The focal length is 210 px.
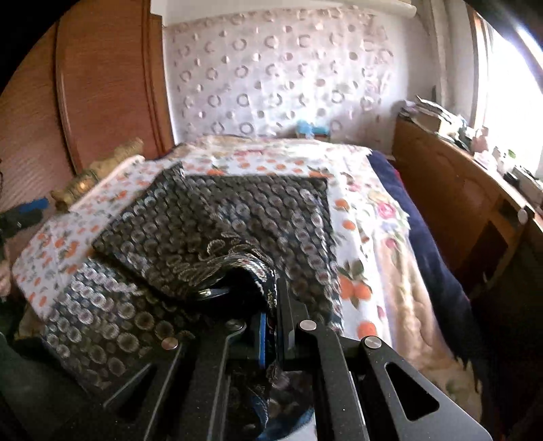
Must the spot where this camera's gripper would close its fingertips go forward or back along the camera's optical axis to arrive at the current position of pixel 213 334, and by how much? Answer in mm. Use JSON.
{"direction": "back", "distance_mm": 58}

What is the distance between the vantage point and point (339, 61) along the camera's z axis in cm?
145.6

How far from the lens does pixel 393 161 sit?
1812 millimetres

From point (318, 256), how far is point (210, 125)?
230.3cm

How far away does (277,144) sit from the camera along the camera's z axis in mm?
1385

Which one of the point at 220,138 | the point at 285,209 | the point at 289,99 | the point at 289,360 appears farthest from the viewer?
the point at 289,99

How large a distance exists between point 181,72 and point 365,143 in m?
2.16

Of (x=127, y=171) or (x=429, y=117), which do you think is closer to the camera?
(x=127, y=171)

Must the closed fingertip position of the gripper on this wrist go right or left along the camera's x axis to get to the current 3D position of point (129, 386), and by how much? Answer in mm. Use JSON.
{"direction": "left", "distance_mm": 44}

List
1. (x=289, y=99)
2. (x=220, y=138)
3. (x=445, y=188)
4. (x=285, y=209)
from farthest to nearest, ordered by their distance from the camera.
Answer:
(x=289, y=99) → (x=220, y=138) → (x=445, y=188) → (x=285, y=209)

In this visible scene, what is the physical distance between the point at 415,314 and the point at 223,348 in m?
0.63

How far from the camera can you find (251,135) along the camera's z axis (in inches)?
82.94

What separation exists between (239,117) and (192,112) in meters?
0.55

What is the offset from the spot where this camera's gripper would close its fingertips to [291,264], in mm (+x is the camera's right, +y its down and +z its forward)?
(23, 1, 112)

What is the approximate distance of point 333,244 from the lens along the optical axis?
0.27 meters

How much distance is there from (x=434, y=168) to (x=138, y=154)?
1767 mm

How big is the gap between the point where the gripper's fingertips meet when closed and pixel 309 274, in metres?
0.11

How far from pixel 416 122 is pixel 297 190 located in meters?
1.81

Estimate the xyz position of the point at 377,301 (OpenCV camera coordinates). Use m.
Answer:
(0.127, 0.082, 0.216)

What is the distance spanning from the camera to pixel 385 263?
2.007 feet

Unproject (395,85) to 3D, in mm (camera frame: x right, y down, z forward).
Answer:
(1288, -1506, 1487)

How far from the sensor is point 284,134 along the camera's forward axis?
6.787 ft

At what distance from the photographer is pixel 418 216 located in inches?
30.95

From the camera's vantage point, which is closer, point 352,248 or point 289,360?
point 289,360

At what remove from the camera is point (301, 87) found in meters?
1.72

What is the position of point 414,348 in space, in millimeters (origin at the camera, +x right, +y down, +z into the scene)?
(382, 307, 396)

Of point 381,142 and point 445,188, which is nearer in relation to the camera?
point 445,188
